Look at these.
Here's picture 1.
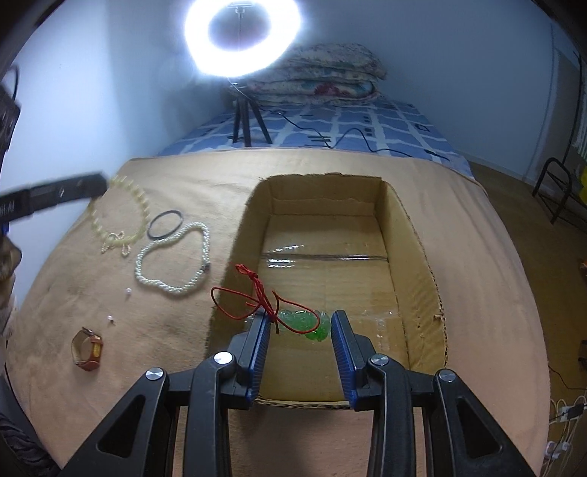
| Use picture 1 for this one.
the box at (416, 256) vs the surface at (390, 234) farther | the surface at (390, 234) |
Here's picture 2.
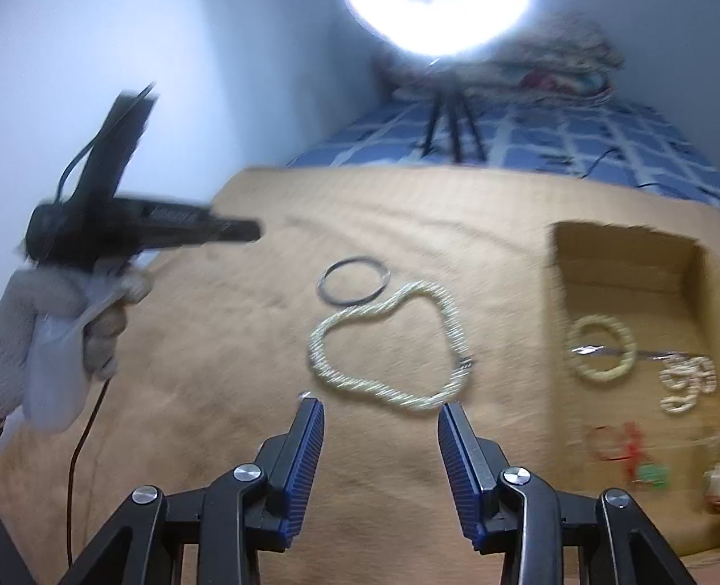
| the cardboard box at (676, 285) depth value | 23.9 cm |
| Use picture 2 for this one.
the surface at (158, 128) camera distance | 47.5 cm |
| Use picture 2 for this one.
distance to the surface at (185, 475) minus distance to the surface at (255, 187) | -38.4 cm |
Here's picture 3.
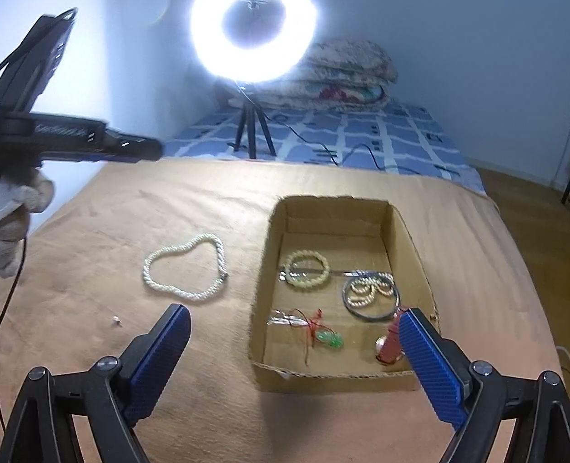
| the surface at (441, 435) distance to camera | 18.7 cm |
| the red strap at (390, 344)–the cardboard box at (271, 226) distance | 20.3 cm |
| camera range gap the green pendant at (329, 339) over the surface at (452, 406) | 21.5 cm |
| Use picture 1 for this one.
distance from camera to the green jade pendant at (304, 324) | 11.6 cm |
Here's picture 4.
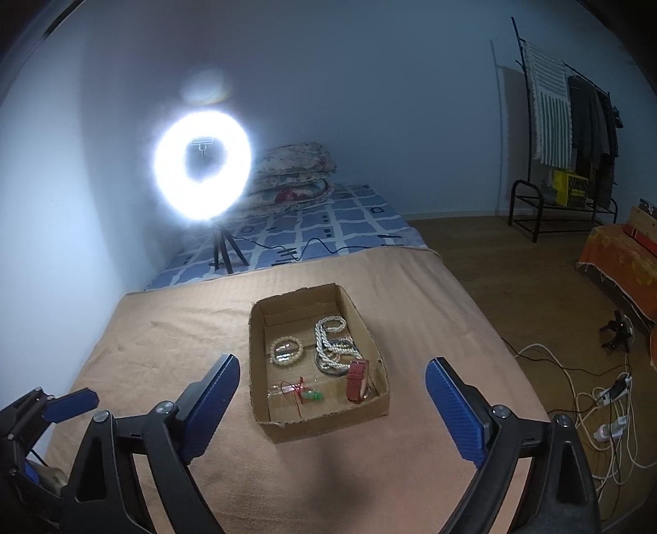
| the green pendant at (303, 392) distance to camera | 34.3 cm |
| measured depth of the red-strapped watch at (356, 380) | 30.1 cm |
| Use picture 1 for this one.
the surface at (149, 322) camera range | 22.3 cm |
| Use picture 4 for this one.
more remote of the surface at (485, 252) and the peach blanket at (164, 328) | the surface at (485, 252) |
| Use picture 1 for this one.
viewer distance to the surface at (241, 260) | 22.4 cm |
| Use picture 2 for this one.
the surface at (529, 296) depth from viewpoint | 28.9 cm |
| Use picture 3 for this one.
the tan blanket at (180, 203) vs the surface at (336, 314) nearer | the surface at (336, 314) |
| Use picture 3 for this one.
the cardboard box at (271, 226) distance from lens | 35.7 cm |
